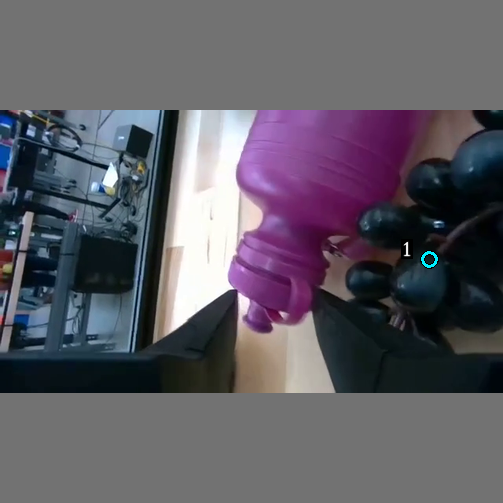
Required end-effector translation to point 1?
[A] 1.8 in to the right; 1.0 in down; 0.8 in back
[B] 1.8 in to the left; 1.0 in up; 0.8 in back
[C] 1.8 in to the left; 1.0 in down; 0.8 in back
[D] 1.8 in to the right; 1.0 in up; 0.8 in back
D
